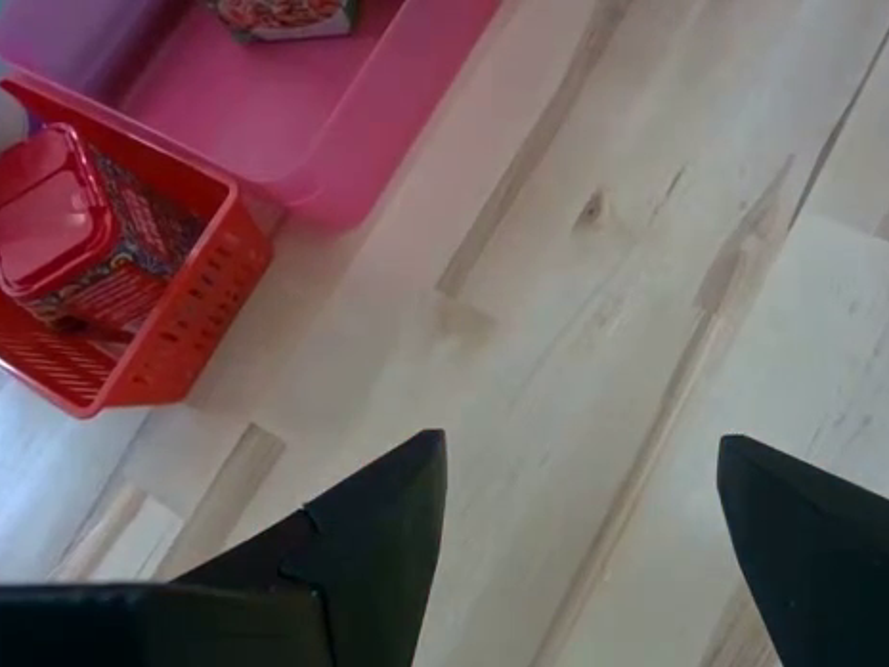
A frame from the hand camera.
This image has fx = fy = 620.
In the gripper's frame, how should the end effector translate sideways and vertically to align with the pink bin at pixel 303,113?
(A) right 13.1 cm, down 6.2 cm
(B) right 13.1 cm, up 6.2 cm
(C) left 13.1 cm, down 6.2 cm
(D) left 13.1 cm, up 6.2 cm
D
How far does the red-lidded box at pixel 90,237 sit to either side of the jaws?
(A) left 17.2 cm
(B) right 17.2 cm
A
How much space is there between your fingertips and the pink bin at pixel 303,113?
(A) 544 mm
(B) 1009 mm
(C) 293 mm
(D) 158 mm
C
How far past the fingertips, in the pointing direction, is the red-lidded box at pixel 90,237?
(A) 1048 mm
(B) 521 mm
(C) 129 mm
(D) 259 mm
C
